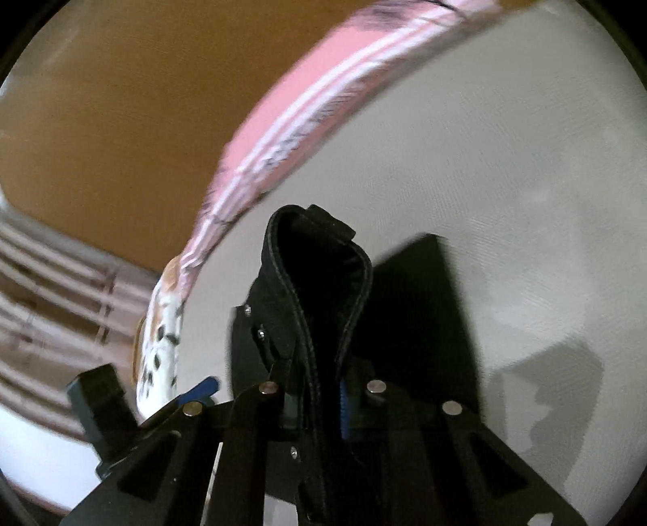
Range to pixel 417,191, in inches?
8 inches

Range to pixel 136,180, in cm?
58 centimeters

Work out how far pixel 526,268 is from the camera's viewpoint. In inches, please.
5 inches

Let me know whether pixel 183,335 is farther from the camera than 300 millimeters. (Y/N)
Y

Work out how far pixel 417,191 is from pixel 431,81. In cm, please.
17 centimeters

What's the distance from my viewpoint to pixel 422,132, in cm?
21 centimeters

